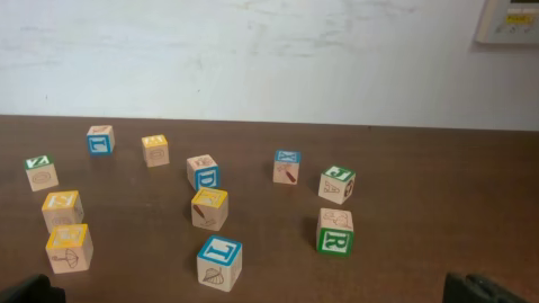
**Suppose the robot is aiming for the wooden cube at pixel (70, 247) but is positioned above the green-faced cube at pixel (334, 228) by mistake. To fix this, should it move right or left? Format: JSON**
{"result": "left"}

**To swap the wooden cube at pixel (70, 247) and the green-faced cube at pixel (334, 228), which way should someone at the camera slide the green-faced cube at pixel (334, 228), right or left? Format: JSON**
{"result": "left"}

